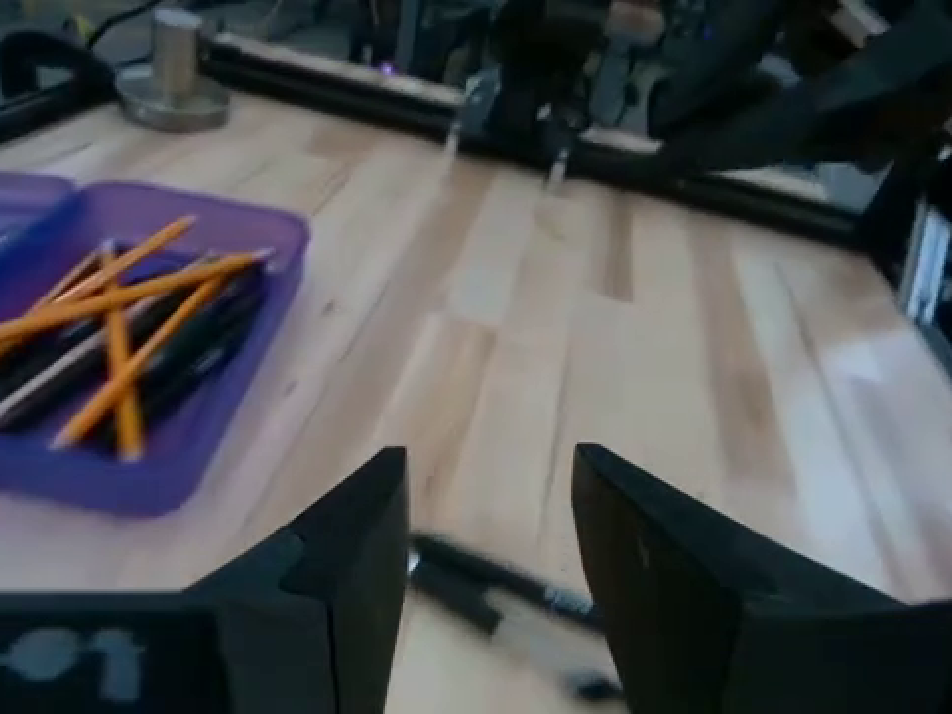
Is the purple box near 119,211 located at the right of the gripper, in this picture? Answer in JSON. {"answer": false}
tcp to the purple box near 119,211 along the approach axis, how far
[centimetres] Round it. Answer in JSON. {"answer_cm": 30}
